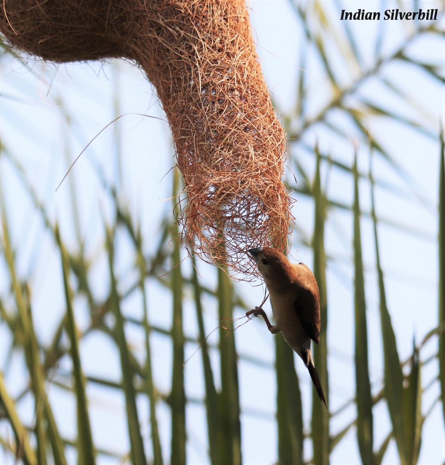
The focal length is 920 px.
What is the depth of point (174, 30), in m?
0.602
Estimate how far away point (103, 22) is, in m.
0.630
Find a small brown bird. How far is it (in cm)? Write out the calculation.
Position in the image: (290, 304)
Edge pixels: (271, 248), (326, 407)
Apparent span = √((326 - 271)² + (407 - 248)²) = 168 px
Actual span ≈ 10.3 cm
Distance = focal length × actual span / apparent span = 920 × 10.3 / 168 = 56.4 cm
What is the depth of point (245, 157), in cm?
56.6
